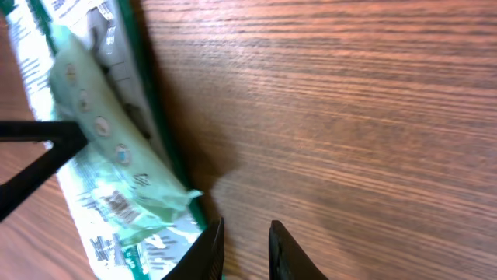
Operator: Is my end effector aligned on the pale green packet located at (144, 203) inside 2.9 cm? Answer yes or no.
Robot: no
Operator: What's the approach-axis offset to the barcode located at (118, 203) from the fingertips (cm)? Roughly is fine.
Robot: 6 cm
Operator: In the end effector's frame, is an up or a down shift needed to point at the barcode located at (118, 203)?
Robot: down
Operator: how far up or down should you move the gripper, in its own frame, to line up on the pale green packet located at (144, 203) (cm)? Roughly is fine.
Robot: down: 3 cm
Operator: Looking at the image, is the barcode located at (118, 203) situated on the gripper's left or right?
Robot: left
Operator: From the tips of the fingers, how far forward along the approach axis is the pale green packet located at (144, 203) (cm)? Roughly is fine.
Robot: 5 cm
